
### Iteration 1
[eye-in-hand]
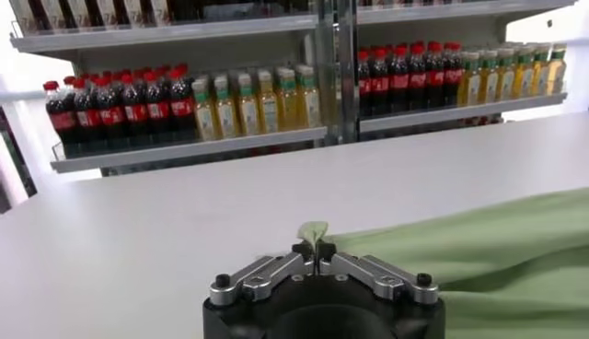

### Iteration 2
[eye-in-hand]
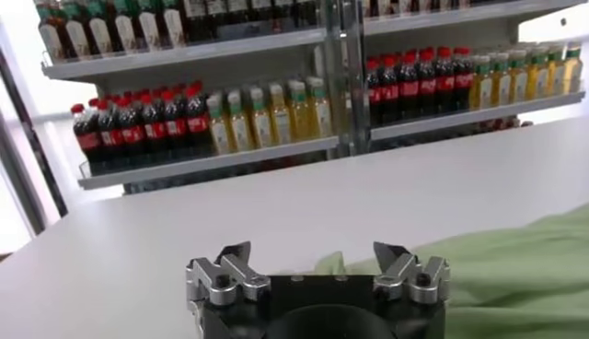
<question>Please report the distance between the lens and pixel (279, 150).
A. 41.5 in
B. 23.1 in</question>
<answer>A</answer>
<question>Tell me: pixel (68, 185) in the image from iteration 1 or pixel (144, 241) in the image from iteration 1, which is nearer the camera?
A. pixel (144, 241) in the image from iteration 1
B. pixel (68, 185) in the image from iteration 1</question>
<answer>A</answer>
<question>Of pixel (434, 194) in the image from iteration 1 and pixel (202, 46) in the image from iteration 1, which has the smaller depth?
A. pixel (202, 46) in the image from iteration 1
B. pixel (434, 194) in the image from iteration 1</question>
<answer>B</answer>
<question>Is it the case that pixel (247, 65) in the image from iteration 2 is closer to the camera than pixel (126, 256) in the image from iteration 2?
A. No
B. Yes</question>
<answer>A</answer>
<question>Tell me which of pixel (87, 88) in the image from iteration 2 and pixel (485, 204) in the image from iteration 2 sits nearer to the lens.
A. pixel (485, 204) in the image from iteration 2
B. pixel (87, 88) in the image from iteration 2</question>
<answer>A</answer>
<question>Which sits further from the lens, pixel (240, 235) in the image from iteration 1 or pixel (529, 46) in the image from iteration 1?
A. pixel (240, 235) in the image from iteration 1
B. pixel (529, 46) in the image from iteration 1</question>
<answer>B</answer>
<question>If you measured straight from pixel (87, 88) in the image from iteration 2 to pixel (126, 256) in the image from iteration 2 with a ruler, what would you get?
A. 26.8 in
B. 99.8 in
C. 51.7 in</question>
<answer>C</answer>
